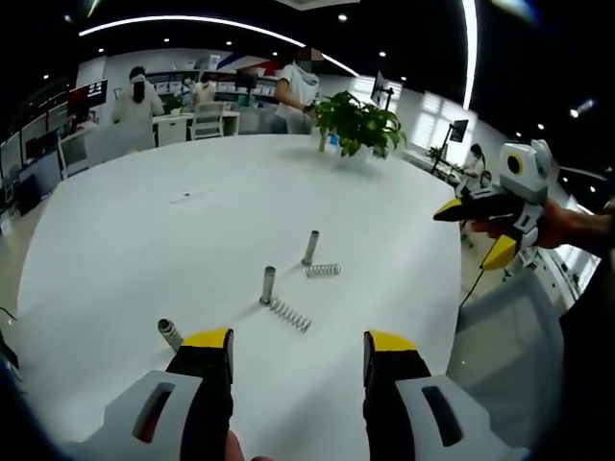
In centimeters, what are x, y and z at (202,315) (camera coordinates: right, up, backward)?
(-11.5, -8.7, -20.2)

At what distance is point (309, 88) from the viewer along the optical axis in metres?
1.29

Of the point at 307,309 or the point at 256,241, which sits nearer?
the point at 307,309

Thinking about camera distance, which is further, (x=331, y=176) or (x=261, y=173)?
(x=331, y=176)

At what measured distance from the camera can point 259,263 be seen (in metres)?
0.29

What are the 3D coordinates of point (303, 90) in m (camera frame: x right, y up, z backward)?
(0.006, 1.160, -1.274)

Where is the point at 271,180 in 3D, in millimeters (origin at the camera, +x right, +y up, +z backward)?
(-86, 166, -545)

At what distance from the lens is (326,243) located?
359 mm

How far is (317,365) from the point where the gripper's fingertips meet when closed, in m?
0.10

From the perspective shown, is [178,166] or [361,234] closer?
[361,234]

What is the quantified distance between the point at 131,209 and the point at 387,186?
834 millimetres

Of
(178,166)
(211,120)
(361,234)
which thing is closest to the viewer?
(361,234)

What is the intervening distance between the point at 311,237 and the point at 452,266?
1.208 ft

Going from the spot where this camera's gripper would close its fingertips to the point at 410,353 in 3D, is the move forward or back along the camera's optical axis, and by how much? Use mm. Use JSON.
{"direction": "back", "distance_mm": 41}

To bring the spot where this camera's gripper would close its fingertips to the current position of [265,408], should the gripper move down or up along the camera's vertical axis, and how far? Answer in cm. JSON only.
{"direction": "down", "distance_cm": 9.8}

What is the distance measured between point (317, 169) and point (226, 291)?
587mm

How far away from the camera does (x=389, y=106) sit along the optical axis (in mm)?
4410

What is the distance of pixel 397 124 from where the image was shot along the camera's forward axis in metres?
0.63

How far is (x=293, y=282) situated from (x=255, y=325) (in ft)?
0.28

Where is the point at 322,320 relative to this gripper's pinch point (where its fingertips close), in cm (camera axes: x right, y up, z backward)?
(2.1, -4.0, -11.8)

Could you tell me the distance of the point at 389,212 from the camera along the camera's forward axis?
0.53 m

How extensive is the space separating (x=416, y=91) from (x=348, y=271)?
240.61 inches

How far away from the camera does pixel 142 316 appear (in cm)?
17.3

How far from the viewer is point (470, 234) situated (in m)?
2.77

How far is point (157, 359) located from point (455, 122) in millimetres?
3334

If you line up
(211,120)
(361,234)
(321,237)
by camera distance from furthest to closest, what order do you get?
(211,120) → (361,234) → (321,237)

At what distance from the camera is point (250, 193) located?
1.501ft
